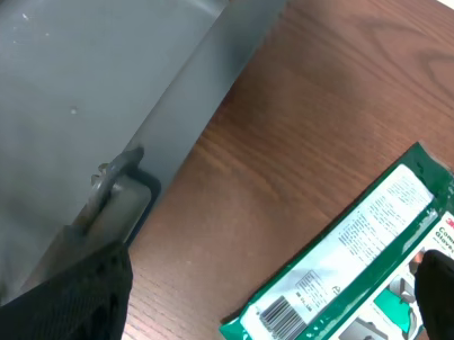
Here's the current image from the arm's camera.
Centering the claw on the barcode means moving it 1.3 centimeters to the right and 23.2 centimeters down.
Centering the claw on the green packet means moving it 6.7 centimeters to the right and 22.2 centimeters down.
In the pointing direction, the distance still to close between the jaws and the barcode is 16.3 centimeters.
